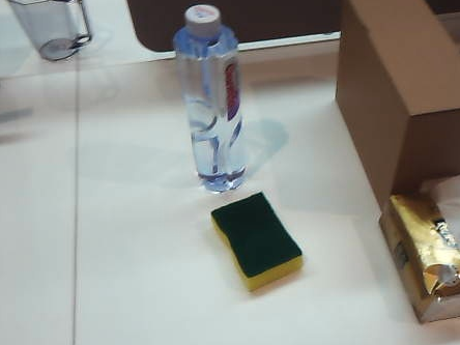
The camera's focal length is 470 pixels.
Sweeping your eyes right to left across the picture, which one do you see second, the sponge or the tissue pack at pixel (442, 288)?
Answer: the sponge
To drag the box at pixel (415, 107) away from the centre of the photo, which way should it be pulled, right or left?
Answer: right
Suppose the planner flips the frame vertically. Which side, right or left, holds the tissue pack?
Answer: right
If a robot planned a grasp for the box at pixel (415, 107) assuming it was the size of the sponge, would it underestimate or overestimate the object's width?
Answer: underestimate
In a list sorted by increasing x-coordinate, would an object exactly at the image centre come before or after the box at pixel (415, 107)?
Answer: before
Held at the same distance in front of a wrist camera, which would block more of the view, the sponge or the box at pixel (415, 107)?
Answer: the box
